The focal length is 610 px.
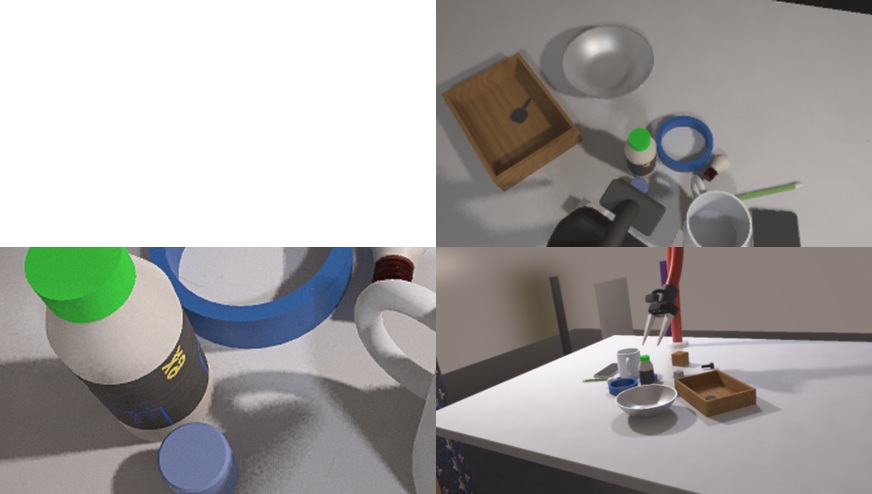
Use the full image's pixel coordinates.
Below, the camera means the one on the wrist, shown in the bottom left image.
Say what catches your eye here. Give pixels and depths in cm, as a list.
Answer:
- cylinder (198, 464): 22.8 cm
- bottle (120, 327): 19.3 cm

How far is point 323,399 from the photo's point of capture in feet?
0.840

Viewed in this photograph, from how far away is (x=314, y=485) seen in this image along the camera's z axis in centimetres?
24.0

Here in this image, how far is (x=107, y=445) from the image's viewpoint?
0.266 metres

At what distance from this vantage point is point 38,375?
0.289 meters

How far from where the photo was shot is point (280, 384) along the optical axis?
0.863 ft

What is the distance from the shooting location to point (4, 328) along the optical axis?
0.305 meters
